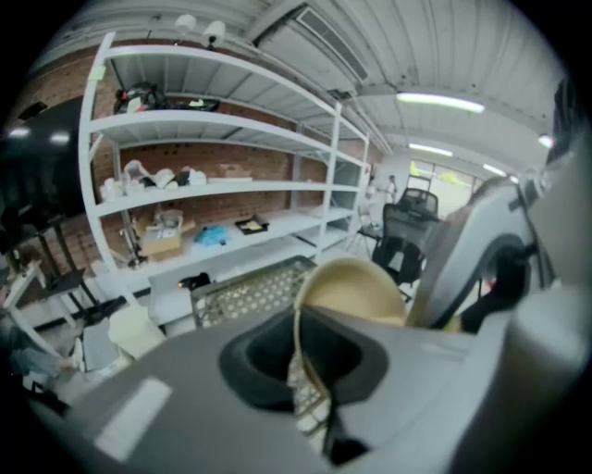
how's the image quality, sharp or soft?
a bit soft and blurry
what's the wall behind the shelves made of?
red brick
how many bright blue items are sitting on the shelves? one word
one
Tell me which of the spot at (x=356, y=293) and the point at (x=245, y=155) sits nearer to the lens.
the spot at (x=356, y=293)
Using depth, how far is the point at (x=402, y=151) from the point at (x=300, y=220)?
approximately 194.8 inches
